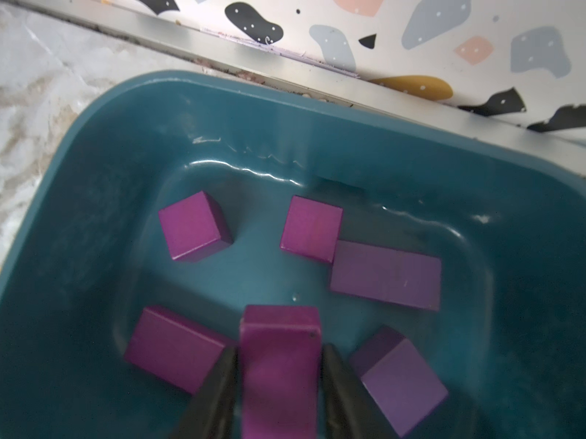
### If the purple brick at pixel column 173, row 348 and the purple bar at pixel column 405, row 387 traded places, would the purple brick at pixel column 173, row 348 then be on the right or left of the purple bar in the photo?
Right

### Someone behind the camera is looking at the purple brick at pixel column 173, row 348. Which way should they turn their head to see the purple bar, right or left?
Right

